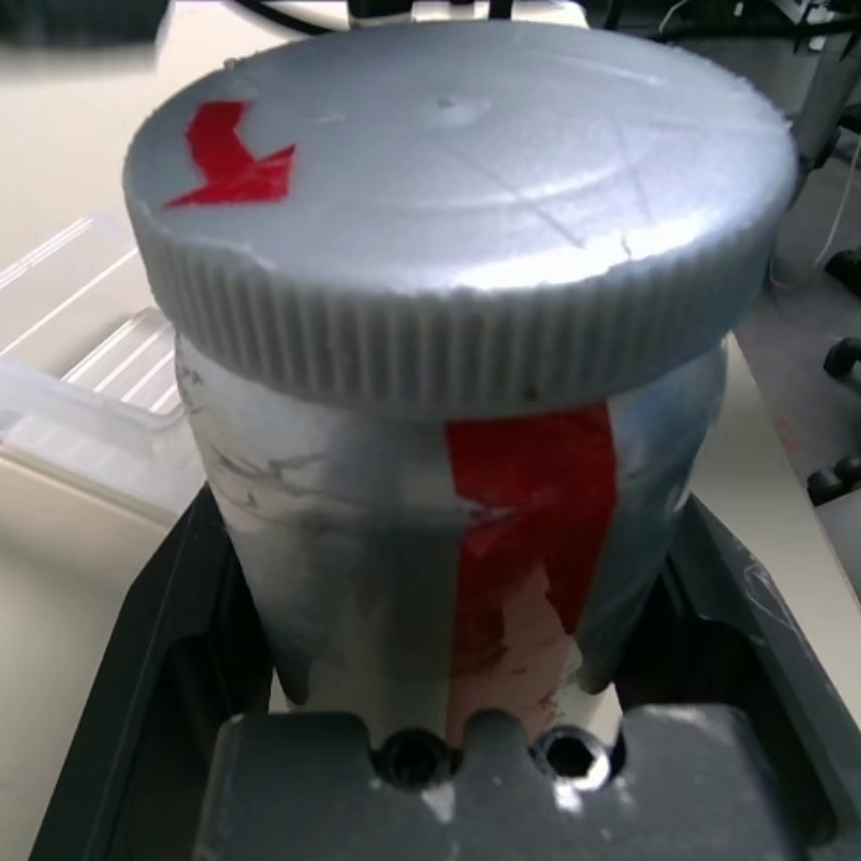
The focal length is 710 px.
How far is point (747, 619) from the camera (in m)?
0.077
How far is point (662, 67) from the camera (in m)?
0.066
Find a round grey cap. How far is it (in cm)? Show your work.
Pixel: (474, 216)
Opposite edges: (135, 231), (784, 207)
Apparent size = √((784 − 135)² + (231 − 207)²) = 649 px
Real size ≈ 5.0 cm
Depth = focal length × real size / apparent size = 710 × 5.0 / 649 = 5.5 cm
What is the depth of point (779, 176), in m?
0.054
